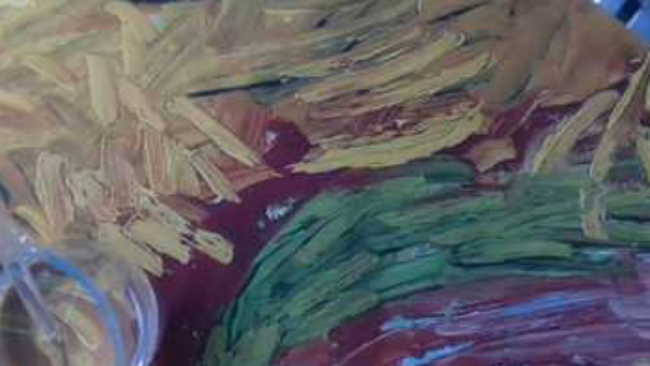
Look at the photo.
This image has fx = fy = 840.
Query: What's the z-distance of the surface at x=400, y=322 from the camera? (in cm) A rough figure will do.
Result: about 45 cm
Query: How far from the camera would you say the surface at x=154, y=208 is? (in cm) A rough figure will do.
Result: about 45 cm
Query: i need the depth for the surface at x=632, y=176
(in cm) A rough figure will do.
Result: about 46 cm
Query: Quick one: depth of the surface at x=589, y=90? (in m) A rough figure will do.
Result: about 0.46 m
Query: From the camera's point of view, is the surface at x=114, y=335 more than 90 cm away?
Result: no
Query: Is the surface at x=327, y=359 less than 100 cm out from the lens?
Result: yes
